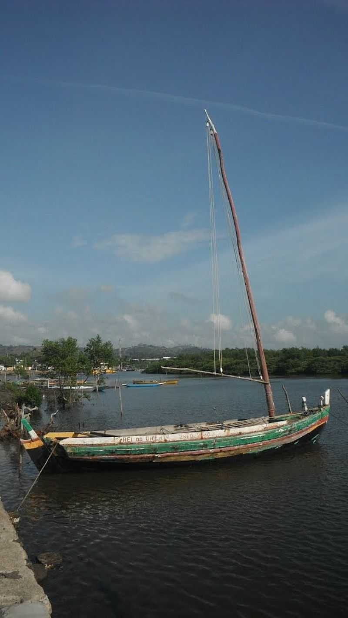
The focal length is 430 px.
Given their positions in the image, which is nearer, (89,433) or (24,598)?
(24,598)

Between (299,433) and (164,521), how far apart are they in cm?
1270

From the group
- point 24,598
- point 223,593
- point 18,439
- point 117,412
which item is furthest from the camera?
point 117,412

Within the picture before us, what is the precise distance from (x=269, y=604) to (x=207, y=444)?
493 inches

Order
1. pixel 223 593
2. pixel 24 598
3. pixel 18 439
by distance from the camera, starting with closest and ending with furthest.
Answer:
pixel 24 598
pixel 223 593
pixel 18 439

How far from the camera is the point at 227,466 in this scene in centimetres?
2417

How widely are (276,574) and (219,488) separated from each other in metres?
8.23

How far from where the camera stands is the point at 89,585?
12367 millimetres

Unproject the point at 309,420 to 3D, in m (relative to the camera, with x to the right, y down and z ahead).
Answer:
(8.60, 7.05, 27.55)

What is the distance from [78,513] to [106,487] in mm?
3288

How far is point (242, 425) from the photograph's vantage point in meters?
27.7

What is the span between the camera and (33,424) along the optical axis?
43625mm

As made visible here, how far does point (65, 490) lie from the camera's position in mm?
21266

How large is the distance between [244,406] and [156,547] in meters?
39.4

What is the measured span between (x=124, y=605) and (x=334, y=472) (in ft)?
49.1

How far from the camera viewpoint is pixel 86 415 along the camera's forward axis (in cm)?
5094

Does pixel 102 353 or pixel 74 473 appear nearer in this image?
pixel 74 473

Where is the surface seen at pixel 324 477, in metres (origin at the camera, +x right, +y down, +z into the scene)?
(7.56, 8.50, 21.84)

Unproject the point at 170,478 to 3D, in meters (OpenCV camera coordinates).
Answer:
(-0.19, 8.78, 22.52)

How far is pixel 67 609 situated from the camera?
1115cm

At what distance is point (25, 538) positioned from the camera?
15672 millimetres

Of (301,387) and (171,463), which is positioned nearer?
(171,463)

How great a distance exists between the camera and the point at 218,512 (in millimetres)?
17672
